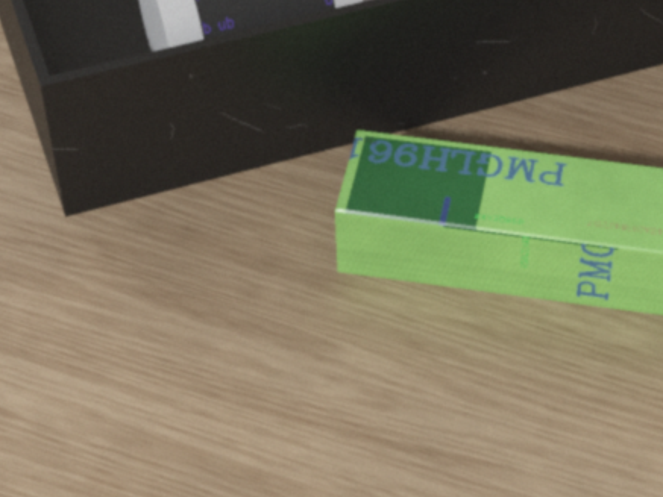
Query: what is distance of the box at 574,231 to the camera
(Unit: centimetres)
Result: 76.7 cm.
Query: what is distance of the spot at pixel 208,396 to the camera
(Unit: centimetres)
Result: 76.7 cm.
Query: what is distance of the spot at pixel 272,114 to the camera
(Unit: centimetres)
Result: 82.6 cm.
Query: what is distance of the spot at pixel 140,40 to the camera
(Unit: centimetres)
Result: 89.7 cm.
